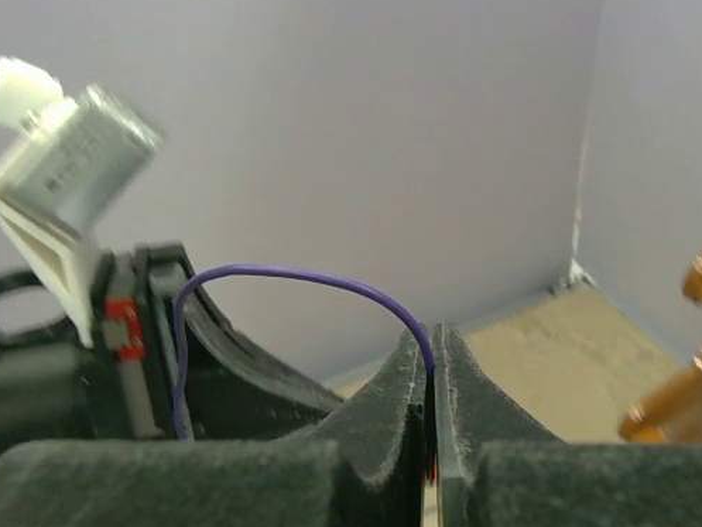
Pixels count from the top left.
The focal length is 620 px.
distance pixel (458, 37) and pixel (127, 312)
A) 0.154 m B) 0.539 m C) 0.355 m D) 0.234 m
B
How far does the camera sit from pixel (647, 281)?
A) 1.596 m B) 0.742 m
B
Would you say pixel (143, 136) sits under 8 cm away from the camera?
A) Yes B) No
B
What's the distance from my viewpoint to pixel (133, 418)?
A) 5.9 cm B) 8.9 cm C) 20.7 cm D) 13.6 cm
C
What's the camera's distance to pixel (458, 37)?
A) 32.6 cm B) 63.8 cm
B
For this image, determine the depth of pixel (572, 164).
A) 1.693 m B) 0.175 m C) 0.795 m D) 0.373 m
C
